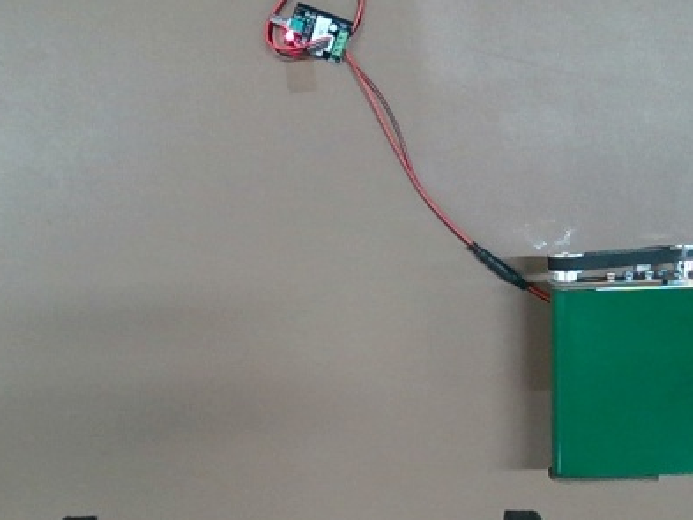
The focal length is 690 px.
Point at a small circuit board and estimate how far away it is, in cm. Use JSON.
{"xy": [321, 30], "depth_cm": 54.7}
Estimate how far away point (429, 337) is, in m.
0.592
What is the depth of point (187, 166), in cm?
58.0
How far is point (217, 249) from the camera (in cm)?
58.8
